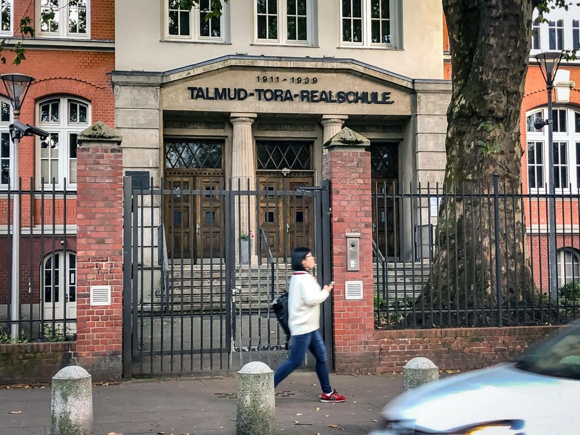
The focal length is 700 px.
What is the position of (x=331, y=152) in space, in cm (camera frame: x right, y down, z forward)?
(60, -92, 995)

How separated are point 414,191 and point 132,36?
884 centimetres

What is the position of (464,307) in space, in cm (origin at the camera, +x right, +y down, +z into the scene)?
(264, 136, 1053)

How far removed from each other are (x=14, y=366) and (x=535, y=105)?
58.2 ft

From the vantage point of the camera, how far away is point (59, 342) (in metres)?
9.06

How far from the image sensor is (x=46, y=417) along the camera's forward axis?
291 inches

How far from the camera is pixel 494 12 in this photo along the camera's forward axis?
37.8 ft

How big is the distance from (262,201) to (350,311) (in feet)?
32.8

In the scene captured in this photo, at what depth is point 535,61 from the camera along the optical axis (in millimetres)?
21469

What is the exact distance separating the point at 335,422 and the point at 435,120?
46.1 ft

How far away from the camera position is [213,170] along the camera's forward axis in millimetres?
19953

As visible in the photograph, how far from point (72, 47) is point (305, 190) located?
39.6 ft

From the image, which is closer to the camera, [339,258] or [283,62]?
[339,258]

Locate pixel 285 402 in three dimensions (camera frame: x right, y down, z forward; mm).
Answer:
(-58, 2166, 8148)

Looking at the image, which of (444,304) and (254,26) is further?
(254,26)

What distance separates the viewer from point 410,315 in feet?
34.6

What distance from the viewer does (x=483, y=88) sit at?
11.5 meters

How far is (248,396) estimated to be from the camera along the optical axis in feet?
21.5

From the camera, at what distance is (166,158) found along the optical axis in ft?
64.8

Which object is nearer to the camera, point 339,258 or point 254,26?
point 339,258

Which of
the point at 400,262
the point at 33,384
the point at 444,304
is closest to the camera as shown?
the point at 33,384

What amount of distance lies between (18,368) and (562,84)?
14604mm

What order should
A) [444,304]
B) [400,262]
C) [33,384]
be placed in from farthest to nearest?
[400,262], [444,304], [33,384]
